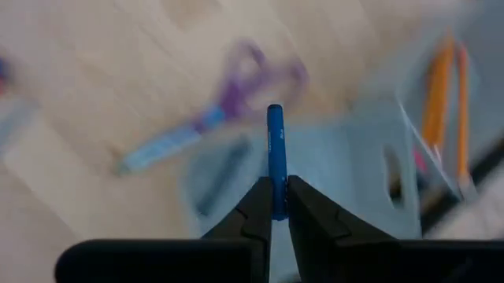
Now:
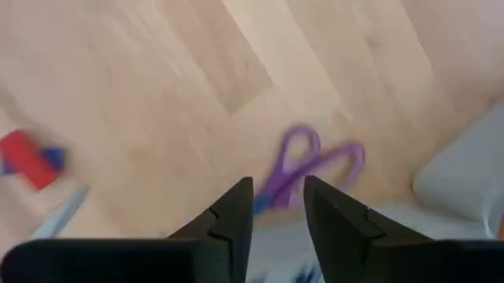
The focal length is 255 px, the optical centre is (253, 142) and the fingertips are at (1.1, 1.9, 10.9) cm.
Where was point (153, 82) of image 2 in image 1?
out of view
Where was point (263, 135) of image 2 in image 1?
[210, 50]
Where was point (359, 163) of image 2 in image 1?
[303, 81]
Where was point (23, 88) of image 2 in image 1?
out of view
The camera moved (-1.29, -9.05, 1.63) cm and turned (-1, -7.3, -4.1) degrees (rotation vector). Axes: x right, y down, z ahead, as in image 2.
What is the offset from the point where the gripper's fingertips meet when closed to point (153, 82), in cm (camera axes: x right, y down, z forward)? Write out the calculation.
Same point in image 1: out of view, so can't triangulate
Estimated depth ≈ 21.5 cm
Right of the camera = (x − centre x) × depth / focal length = (153 − 253) × 21.5 / 255 = -8.4 cm
Down from the camera = (y − centre y) × depth / focal length = (82 − 142) × 21.5 / 255 = -5.1 cm
Offset = (right, down, depth) − fingertips = (-8.4, -5.1, 21.5) − (1.1, 1.9, 10.9) = (-9.5, -7.0, 10.6) cm
Is that point where the fingertips would close? no
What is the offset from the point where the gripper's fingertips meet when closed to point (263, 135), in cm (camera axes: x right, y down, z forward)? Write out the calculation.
Same point in image 1: (210, 50)
Lens distortion: small
Corrected for the turn = (210, 50) rotated by (1, 7.3, 4.1) degrees = (249, 44)
Shift in y = 44 − 135 = -91 px
Pixels from centre = 44 − 142 = -98 px
Depth = (focal length × move down − pixels from centre × move ahead) / shift = (255 × (-9.05) − (-98) × 1.63) / (-91) = (-2307.75 − (-159.74)) / (-91) = -2148.01 / (-91) = 23.6 cm
Right of the camera = (x − centre x) × depth / focal length = (263 − 253) × 23.6 / 255 = 0.9 cm
Down from the camera = (y − centre y) × depth / focal length = (135 − 142) × 23.6 / 255 = -0.6 cm
Offset = (right, down, depth) − fingertips = (0.9, -0.6, 23.6) − (1.1, 1.9, 10.9) = (-0.2, -2.5, 12.7) cm
Is that point where the fingertips would close? no
